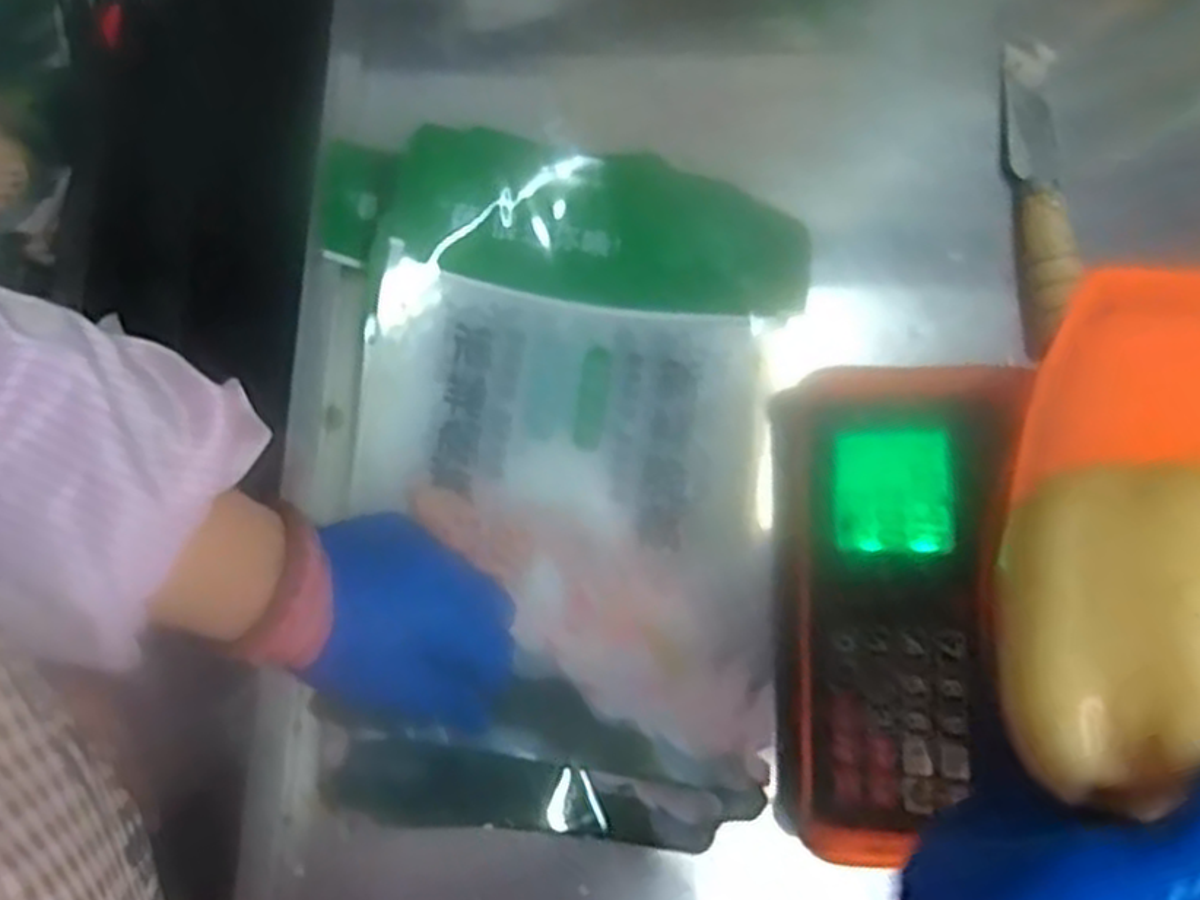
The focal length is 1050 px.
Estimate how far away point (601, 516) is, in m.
0.505
